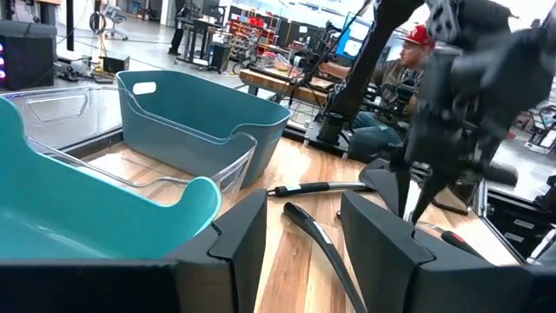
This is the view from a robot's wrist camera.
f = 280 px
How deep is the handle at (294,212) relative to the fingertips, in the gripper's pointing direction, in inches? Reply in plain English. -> The handle at (294,212) lies ahead of the gripper tips, along the gripper axis, by 10.9 in.
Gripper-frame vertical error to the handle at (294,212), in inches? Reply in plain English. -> The up/down move of the end effector in its own frame that lines it up with the handle at (294,212) is 6.6 in down.
